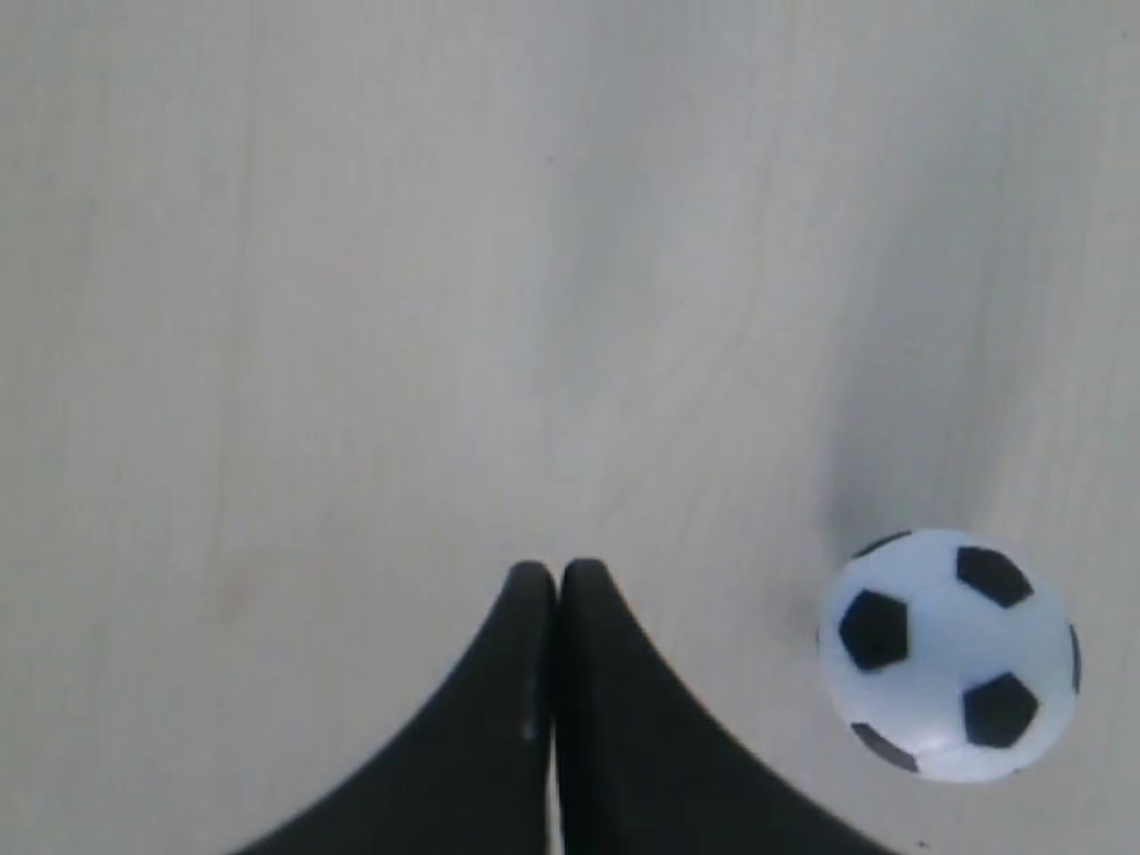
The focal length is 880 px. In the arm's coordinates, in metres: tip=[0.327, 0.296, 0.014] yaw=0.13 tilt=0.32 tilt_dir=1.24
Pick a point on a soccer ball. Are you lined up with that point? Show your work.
Soccer ball: at (948, 654)
Where the gripper would land: (545, 587)
Gap right in the image ≈ 0.045 m
Gap up in the image ≈ 0.001 m
Image right, in the arm's axes = (cos(yaw), sin(yaw)) = (cos(0.13), sin(0.13)) = (0.992, 0.130)
Image up, in the arm's axes = (-sin(yaw), cos(yaw)) = (-0.130, 0.992)
Move = gap right × image right + gap up × image up = 0.045 × (0.992, 0.130) + 0.001 × (-0.130, 0.992) = (0.045, 0.007) m
Target = tip + move = (0.327, 0.296) + (0.045, 0.007) = (0.372, 0.303) m
Length of the move = √(0.045² + 0.007²) = 0.046 m
Lined up (within 0.02 m)? 0.046 ≥ 0.02, so no
